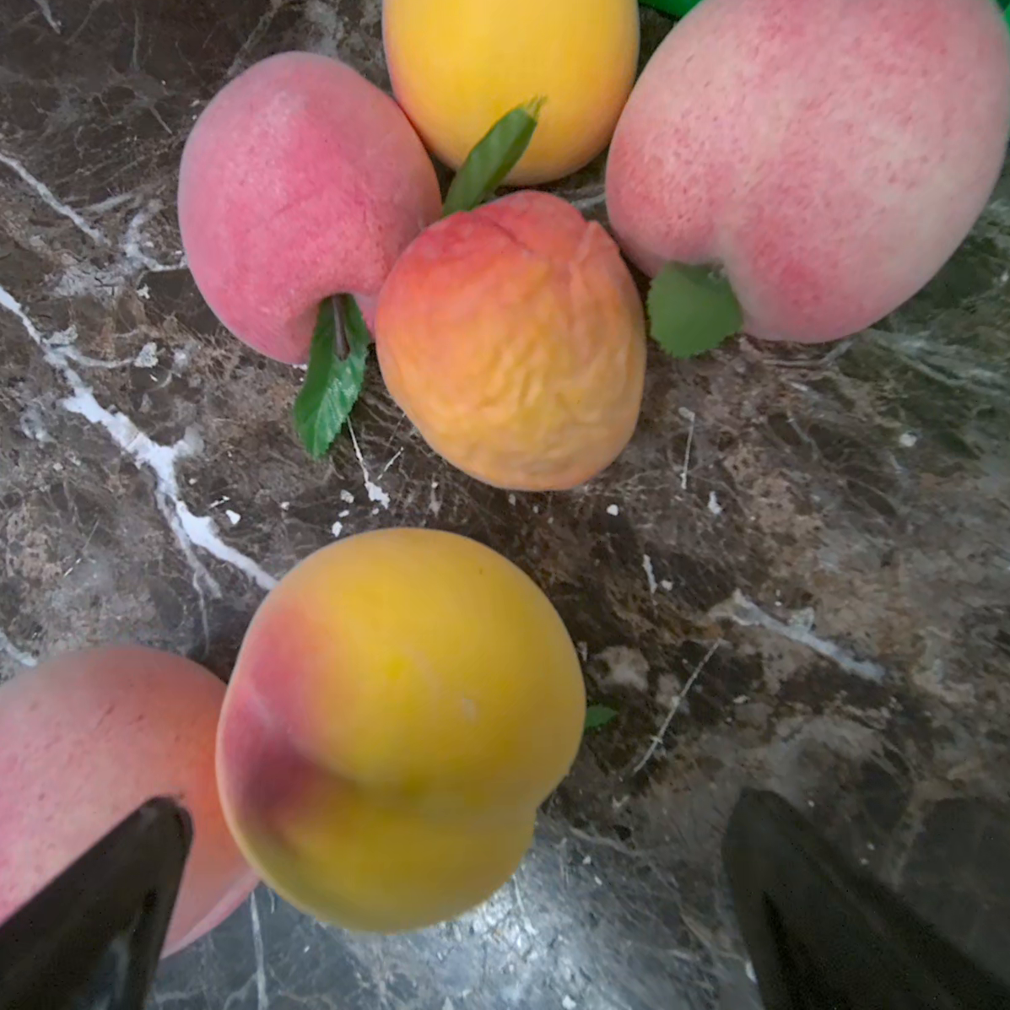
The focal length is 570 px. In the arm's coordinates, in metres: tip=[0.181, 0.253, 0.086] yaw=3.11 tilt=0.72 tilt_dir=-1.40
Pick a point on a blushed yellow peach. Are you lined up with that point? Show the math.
Blushed yellow peach: pixel (399, 724)
Going straight down, the gripper lands at: (472, 809)
Gap right in the picture ≈ -0.011 m
Gap up in the picture ≈ 0.015 m
Picture right, in the arm's axes = (cos(yaw), sin(yaw)) = (cos(3.11), sin(3.11)) = (-1.000, 0.032)
Picture up, in the arm's axes = (-sin(yaw), cos(yaw)) = (-0.032, -1.000)
Move = gap right × picture right + gap up × picture up = -0.011 × (-1.000, 0.032) + 0.015 × (-0.032, -1.000) = (0.011, -0.015) m
Target = tip + move = (0.181, 0.253) + (0.011, -0.015) = (0.192, 0.238) m
Distance to move = √(0.011² + (-0.015)²) = 0.019 m
Lined up (within 0.02 m)? 0.019 < 0.02, so yes
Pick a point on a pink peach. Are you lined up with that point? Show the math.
Pink peach: pixel (49, 786)
Going straight down, the gripper lands at: (472, 809)
Gap right in the picture ≈ -0.086 m
Gap up in the picture ≈ 0.000 m
Picture right, in the arm's axes = (cos(yaw), sin(yaw)) = (cos(3.11), sin(3.11)) = (-1.000, 0.032)
Picture up, in the arm's axes = (-sin(yaw), cos(yaw)) = (-0.032, -1.000)
Move = gap right × picture right + gap up × picture up = -0.086 × (-1.000, 0.032) + 0.000 × (-0.032, -1.000) = (0.086, -0.003) m
Target = tip + move = (0.181, 0.253) + (0.086, -0.003) = (0.267, 0.250) m
Distance to move = √(0.086² + (-0.003)²) = 0.086 m
Lined up (within 0.02 m)? 0.086 ≥ 0.02, so no
